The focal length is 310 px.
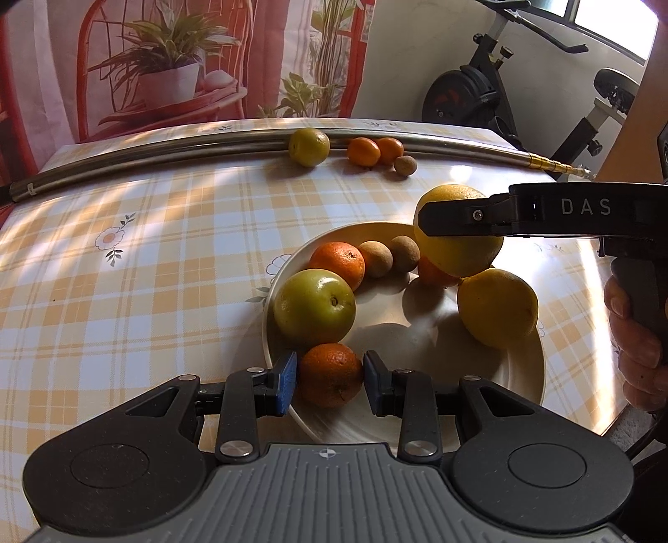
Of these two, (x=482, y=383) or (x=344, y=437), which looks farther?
(x=344, y=437)

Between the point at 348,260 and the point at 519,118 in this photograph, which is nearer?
the point at 348,260

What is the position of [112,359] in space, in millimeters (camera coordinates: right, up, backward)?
(-146, -52, -169)

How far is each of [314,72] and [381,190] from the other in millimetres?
704

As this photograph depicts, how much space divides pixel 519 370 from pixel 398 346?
0.097 meters

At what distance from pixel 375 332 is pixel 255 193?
187 mm

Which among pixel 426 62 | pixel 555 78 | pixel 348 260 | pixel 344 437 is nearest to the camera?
pixel 344 437

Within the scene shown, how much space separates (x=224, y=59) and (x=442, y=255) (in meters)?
0.697

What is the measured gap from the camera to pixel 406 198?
13.11 inches

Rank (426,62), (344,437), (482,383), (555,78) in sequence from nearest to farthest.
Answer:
(482,383), (344,437), (555,78), (426,62)

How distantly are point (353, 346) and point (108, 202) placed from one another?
29.3cm

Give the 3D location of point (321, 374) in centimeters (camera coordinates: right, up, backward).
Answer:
(-0.3, -4.2, -13.9)

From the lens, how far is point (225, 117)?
66.6 centimetres

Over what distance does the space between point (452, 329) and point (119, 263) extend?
275mm

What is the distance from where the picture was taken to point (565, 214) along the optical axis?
0.295ft

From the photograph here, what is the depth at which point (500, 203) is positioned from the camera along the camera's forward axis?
0.393 feet

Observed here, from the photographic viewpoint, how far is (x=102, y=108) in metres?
0.411

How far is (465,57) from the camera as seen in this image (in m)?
1.191

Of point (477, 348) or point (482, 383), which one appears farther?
point (477, 348)

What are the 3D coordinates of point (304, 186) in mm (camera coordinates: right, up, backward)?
(-25, 102, -321)

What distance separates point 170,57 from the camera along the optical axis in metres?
0.446

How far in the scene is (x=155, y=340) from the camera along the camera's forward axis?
18.6cm

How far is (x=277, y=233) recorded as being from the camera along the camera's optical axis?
0.267m
